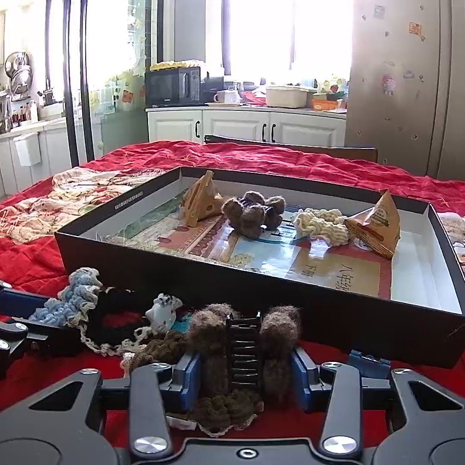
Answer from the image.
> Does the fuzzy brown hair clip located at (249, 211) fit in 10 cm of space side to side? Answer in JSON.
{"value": true}
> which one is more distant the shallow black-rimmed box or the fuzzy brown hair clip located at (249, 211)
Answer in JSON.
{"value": "fuzzy brown hair clip"}
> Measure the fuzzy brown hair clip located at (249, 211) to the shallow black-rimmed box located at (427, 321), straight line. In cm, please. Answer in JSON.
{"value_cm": 18.1}
